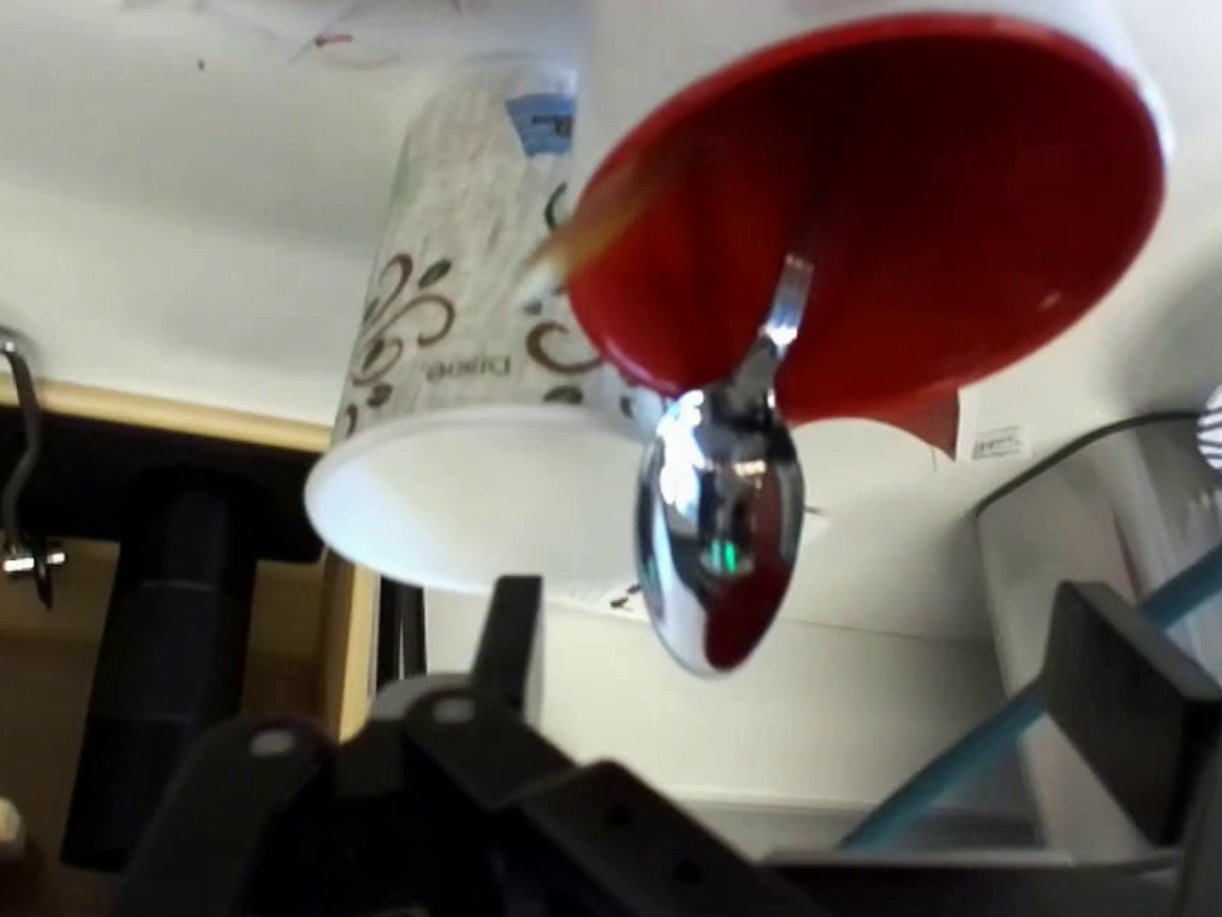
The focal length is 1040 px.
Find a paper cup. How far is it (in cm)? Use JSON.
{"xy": [470, 490], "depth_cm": 21.5}
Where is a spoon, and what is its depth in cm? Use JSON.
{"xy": [722, 486], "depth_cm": 17.8}
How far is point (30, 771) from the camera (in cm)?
40.4
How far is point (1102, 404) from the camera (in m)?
0.40
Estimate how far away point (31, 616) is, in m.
0.42
